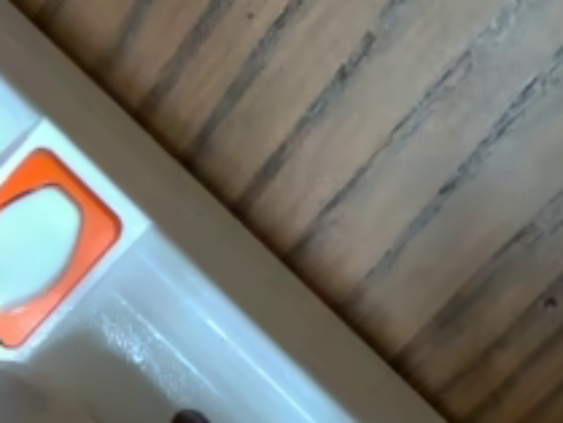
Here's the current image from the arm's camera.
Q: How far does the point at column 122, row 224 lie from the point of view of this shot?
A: Around 0.11 meters.
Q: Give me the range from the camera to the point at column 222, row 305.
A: Approximately 0.10 meters.
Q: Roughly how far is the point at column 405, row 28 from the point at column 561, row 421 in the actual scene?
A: Best guess: 0.05 meters.
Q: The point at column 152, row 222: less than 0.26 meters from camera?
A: yep
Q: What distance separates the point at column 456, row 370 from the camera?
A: I'd estimate 0.11 meters.
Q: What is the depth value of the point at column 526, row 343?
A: It's 0.11 meters away.
